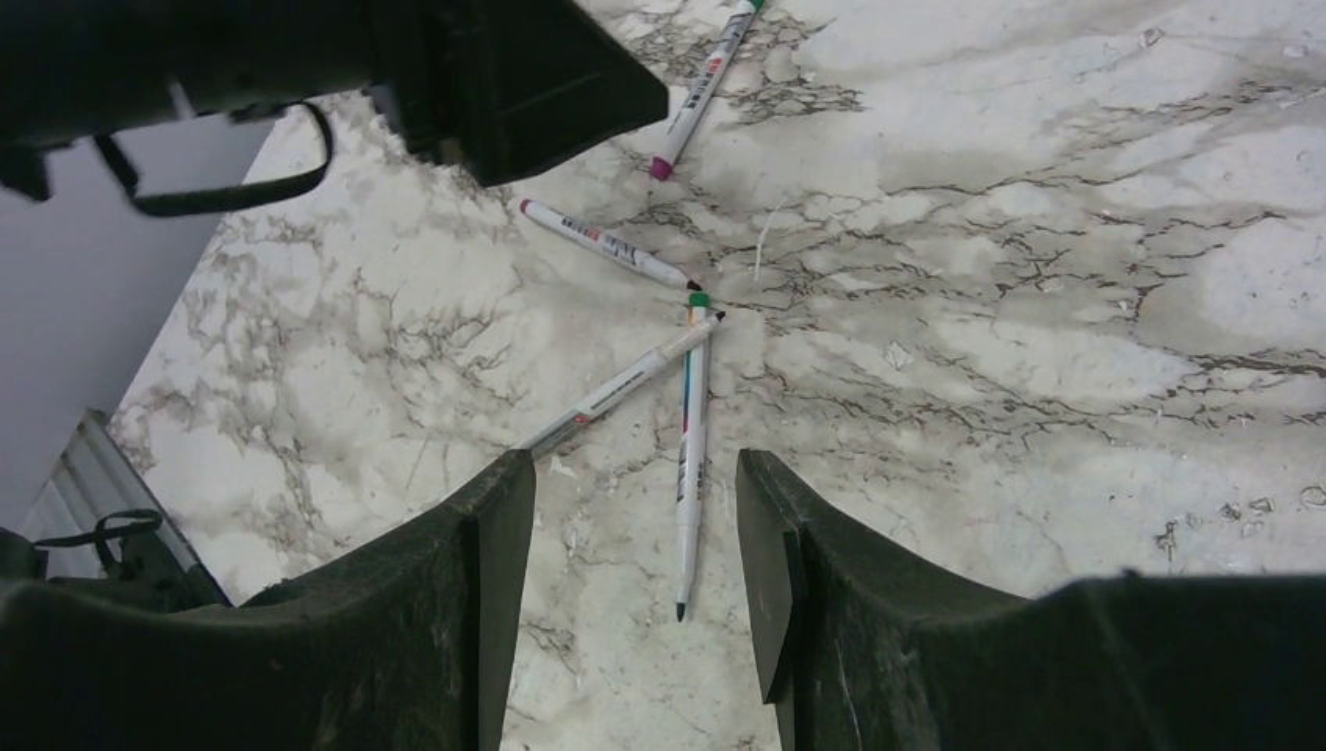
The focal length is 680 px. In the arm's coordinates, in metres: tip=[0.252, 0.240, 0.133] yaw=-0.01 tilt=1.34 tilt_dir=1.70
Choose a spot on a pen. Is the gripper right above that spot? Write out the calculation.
Pen: at (601, 399)
Going straight down, the gripper lands at: (815, 548)
Gap right in the picture ~ -0.088 m
Gap up in the picture ~ 0.072 m
Picture right, in the arm's axes = (cos(yaw), sin(yaw)) = (cos(-0.01), sin(-0.01)) = (1.000, -0.010)
Picture up, in the arm's axes = (-sin(yaw), cos(yaw)) = (0.010, 1.000)
Move = gap right * picture right + gap up * picture up = -0.088 * (1.000, -0.010) + 0.072 * (0.010, 1.000) = (-0.087, 0.073) m
Goal = tip + move = (0.252, 0.240) + (-0.087, 0.073) = (0.165, 0.313) m
Length of the move = sqrt((-0.087)**2 + 0.073**2) = 0.114 m
Lined up (within 0.02 m)? 0.114 >= 0.02, so no
